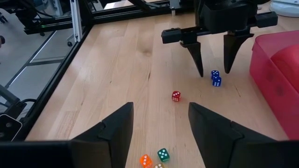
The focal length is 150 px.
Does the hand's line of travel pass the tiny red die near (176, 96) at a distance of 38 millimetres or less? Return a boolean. False
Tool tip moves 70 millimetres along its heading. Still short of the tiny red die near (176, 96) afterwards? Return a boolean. True
